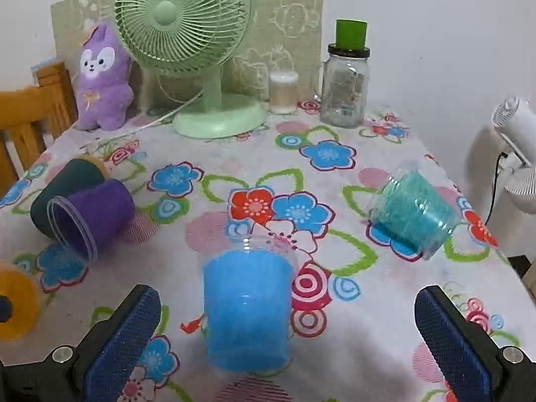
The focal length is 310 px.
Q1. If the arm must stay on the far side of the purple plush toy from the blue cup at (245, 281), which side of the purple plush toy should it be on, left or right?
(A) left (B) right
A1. A

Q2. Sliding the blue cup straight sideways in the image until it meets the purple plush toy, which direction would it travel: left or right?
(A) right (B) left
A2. B

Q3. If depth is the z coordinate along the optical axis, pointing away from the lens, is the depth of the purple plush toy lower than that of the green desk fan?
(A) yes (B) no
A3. B

